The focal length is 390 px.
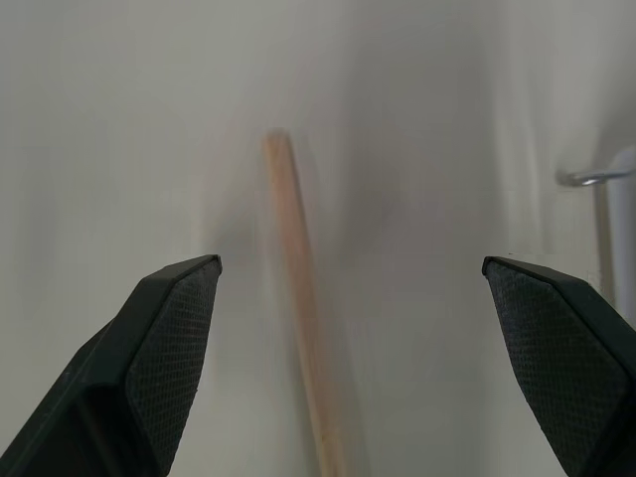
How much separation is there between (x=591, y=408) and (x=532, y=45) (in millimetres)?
118

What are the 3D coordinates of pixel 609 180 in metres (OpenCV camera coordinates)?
(0.093, -0.020, 0.124)

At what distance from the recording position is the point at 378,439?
112 mm

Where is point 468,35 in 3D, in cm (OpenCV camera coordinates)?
(4.9, -6.8, 12.7)

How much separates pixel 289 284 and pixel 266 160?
3.6 cm

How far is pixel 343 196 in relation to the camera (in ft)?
0.383

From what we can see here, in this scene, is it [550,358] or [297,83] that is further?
[297,83]

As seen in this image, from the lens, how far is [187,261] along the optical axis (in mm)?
89

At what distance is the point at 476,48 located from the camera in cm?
12.7

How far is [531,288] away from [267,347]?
6.8cm

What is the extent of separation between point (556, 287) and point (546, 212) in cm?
6.4

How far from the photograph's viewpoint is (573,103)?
13.0 cm

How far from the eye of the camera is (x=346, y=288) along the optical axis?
0.114 meters

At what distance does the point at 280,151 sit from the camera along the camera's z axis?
11.5cm

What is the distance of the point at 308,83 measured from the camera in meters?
0.118

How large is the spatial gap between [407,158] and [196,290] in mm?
75

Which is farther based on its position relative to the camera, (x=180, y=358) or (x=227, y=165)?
(x=227, y=165)

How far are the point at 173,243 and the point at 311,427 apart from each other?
0.066 metres

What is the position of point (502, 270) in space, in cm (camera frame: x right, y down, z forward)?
(4.4, 0.7, 9.4)

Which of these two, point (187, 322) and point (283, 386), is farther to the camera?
point (283, 386)

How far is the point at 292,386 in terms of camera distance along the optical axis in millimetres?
111
